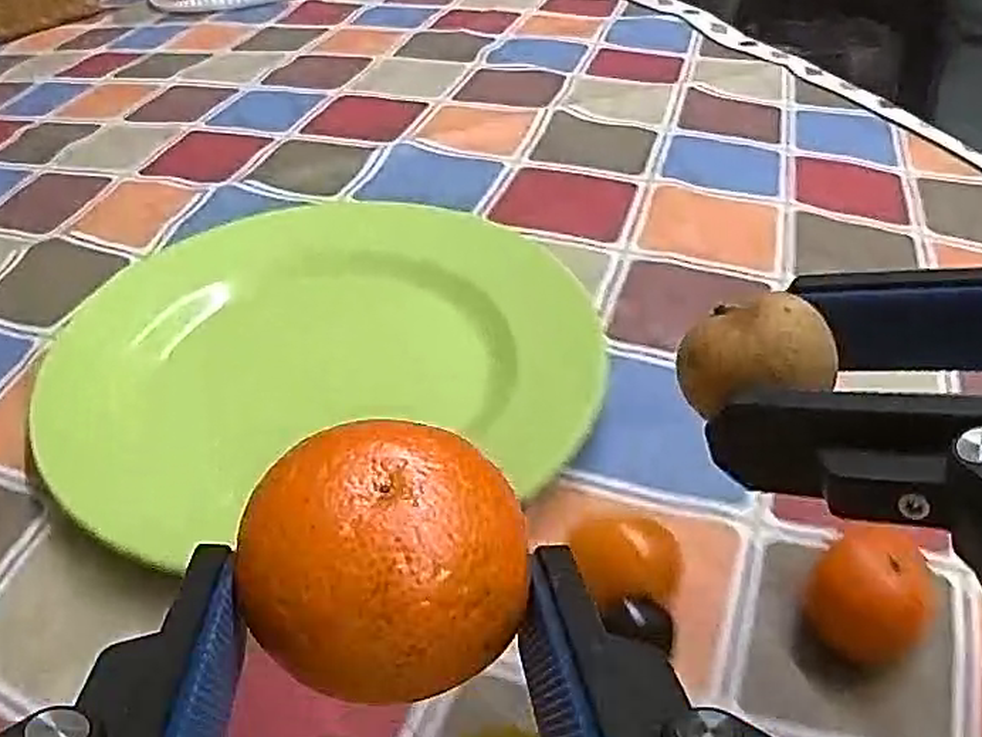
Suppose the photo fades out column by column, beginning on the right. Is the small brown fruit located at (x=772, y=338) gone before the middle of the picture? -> yes
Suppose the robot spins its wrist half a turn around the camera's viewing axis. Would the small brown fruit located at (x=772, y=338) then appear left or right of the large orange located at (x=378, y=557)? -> left
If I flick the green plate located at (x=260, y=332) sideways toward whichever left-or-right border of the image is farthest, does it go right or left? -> right
